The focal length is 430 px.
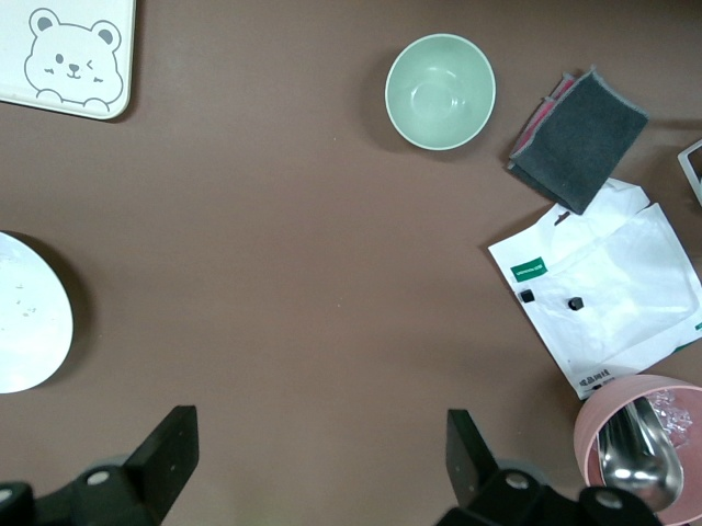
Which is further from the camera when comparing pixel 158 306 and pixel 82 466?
pixel 82 466

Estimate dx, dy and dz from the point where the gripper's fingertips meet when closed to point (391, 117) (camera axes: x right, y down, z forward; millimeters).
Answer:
(52, -224, 310)

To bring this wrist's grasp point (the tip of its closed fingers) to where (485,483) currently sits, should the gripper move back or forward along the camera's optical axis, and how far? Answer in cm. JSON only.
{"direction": "back", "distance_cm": 5.4}

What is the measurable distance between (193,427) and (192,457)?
0.033 ft

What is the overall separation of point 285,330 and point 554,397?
15.24 inches

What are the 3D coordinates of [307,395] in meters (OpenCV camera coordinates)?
(-0.065, 0.183, 0.594)

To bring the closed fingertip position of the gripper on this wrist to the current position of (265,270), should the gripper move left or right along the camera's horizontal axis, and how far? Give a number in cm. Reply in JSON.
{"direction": "left", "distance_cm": 10.4}

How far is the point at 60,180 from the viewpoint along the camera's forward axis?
531 mm

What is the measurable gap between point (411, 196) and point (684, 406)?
461 mm

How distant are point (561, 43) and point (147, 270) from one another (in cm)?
58.3

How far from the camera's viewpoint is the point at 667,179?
1.728 feet

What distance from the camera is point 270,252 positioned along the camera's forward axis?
21.64 inches

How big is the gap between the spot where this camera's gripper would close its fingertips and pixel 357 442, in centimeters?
48.7

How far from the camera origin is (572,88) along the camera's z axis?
0.492 metres

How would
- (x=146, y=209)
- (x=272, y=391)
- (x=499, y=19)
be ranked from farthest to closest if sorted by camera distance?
(x=272, y=391) > (x=146, y=209) > (x=499, y=19)

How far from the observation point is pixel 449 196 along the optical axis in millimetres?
533

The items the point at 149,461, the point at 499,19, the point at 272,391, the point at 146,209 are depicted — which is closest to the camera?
the point at 149,461

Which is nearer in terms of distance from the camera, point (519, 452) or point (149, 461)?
point (149, 461)

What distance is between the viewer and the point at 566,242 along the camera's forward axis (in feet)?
1.754

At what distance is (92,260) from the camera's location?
1.815ft

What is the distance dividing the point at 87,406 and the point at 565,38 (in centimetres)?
79.0

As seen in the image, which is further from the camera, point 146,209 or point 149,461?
point 146,209

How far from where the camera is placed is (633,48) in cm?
49.4

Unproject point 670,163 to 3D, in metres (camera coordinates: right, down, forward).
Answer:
(0.394, -0.126, 0.522)

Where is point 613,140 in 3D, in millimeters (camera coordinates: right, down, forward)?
(311, -148, 503)

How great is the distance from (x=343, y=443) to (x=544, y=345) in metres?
0.313

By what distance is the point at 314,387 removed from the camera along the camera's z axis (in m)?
0.591
